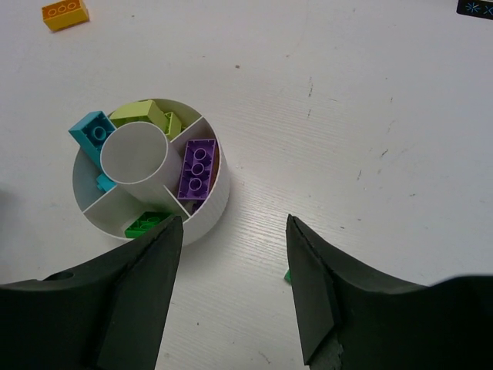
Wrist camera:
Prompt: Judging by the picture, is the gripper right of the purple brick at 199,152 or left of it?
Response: right

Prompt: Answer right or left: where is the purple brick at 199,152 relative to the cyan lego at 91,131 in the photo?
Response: right

